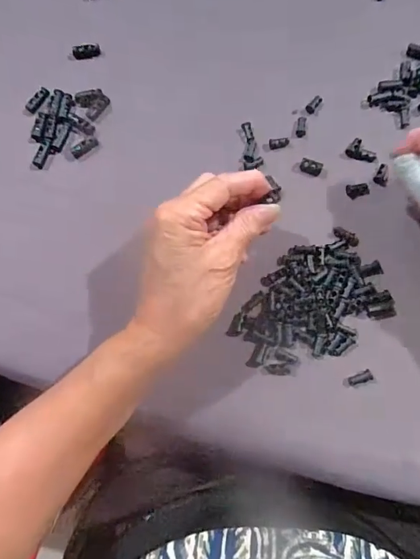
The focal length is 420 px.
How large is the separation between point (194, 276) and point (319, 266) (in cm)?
11.6

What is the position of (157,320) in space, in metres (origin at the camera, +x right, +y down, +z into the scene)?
(-0.032, 0.025, 0.255)

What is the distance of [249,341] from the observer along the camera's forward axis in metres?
0.313

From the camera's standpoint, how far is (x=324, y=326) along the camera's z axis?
310 mm

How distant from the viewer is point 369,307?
1.028ft

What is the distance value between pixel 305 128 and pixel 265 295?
5.93 inches

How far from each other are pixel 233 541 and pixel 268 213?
0.742ft

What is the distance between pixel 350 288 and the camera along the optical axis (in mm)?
315

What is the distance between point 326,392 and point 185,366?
0.103 meters

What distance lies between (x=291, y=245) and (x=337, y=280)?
0.146ft

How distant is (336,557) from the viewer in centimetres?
27.8

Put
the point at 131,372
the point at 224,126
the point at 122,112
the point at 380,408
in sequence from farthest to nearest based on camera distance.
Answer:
the point at 224,126 > the point at 122,112 > the point at 380,408 > the point at 131,372

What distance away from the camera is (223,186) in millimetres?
268

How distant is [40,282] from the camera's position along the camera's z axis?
2.405 feet

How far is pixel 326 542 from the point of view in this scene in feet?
0.937

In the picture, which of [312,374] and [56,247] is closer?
[312,374]

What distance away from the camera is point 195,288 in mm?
254

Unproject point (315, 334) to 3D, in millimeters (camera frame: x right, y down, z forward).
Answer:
(77, 41, 308)

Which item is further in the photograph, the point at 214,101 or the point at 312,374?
the point at 214,101

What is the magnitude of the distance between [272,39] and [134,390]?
2.042 feet

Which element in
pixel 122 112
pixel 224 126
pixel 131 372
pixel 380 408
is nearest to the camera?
pixel 131 372

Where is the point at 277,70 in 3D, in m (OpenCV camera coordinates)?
(0.112, -0.348, 0.697)
